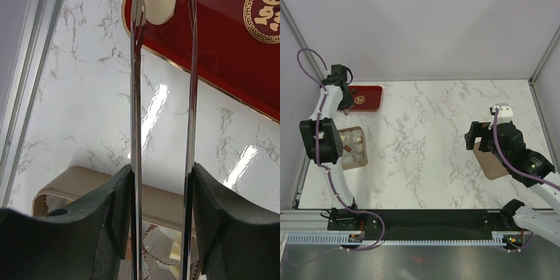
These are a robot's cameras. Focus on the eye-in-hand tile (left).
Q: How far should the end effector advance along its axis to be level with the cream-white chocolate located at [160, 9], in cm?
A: Approx. 12.9 centimeters.
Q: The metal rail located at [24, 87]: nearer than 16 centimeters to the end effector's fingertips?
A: No.
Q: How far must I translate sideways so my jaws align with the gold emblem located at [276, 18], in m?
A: Right by 0.100 meters.
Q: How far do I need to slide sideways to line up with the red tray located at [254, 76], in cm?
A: Right by 8.7 centimeters.
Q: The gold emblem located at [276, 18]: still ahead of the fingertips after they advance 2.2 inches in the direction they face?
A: Yes.
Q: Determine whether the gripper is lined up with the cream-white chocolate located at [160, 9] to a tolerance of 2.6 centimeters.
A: No.
